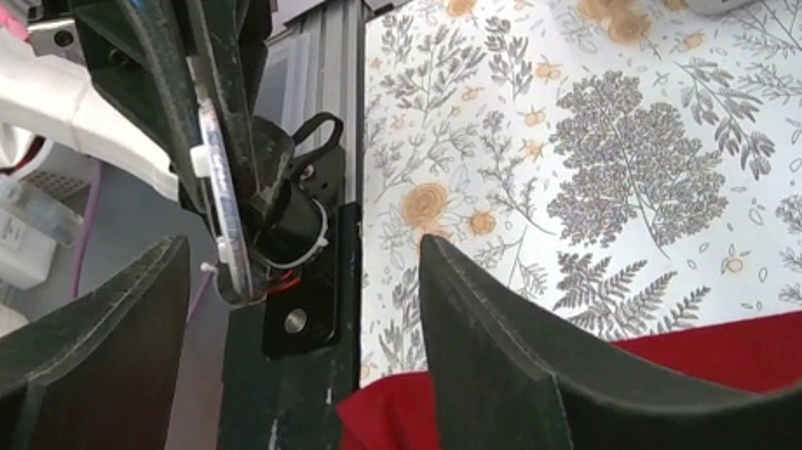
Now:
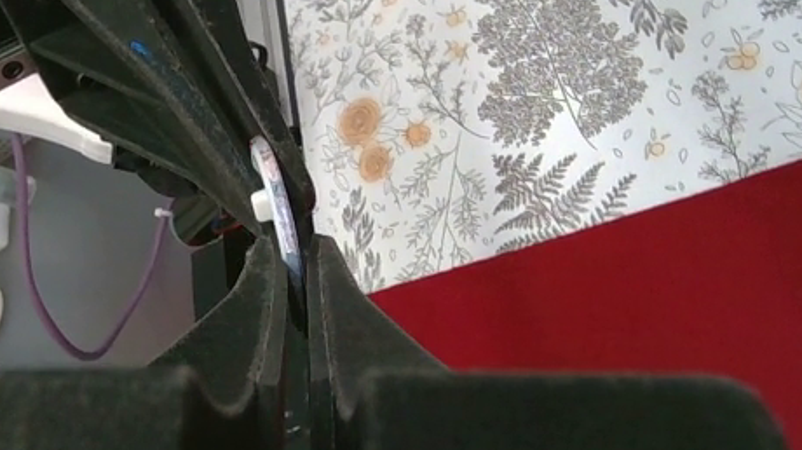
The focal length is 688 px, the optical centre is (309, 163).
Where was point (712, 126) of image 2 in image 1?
[796, 249]
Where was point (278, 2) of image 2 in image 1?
[358, 86]
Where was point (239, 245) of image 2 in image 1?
[281, 309]
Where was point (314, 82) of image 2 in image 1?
[383, 162]
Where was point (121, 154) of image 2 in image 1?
[188, 189]
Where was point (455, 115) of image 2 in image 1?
[523, 209]
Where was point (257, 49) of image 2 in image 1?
[332, 121]
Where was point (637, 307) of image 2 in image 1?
hidden
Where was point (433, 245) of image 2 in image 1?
hidden
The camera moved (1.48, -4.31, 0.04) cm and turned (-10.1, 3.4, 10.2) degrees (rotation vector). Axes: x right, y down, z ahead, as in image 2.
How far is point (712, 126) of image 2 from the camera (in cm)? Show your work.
Same point in image 1: (796, 249)
Lens distortion: small
Without the rotation = (796, 249) rotated by (10.1, -3.4, -10.2) degrees = (736, 46)
Shift in y = 46 - 126 = -80 px
Pixels from centre = 46 - 163 = -117 px
Depth = (focal length * move down - pixels from centre * move ahead) / shift = (688 * (-4.31) - (-117) * 0.04) / (-80) = (-2965.28 - (-4.68)) / (-80) = -2960.6 / (-80) = 37.0 cm
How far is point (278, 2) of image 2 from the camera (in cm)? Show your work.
Same point in image 1: (358, 86)
Lens distortion: small
Without the rotation = (358, 86) rotated by (10.1, -3.4, -10.2) degrees = (292, -44)
Shift in y = -44 - 2 = -46 px
Pixels from centre = -44 - 163 = -207 px
Depth = (focal length * move down - pixels from centre * move ahead) / shift = (688 * (-4.31) - (-207) * 0.04) / (-46) = (-2965.28 - (-8.28)) / (-46) = -2957 / (-46) = 64.3 cm
